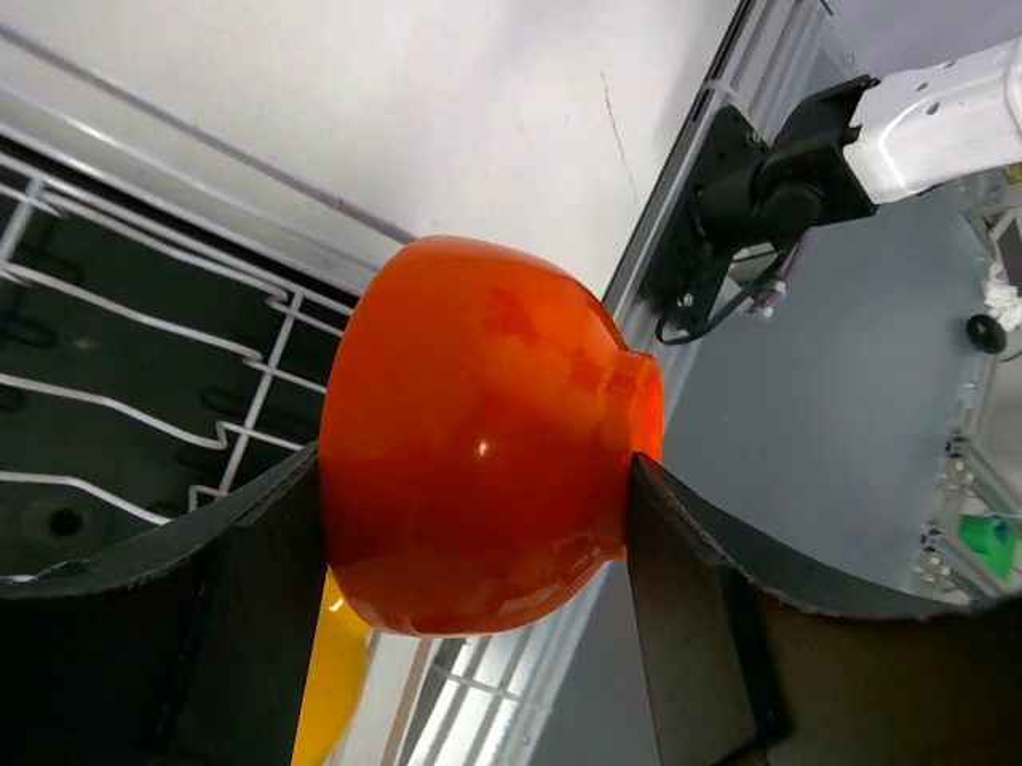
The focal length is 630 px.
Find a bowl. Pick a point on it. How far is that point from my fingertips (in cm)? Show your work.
Where the fingertips would meet: pixel (483, 461), depth ≈ 14.9 cm
Bowl: pixel (479, 463), depth ≈ 12.7 cm
Forward = object depth − fingertip depth = 12.7 − 14.9 = -2.2 cm
Right of the fingertips ≈ 0.0 cm
Down from the fingertips ≈ -0.2 cm
Total distance = √(forward² + right² + down²) = √((-2.2)² + 0.0² + (-0.2)²) = 2.2 cm
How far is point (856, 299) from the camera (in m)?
0.64
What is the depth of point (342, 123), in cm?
37.0
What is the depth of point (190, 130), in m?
0.33
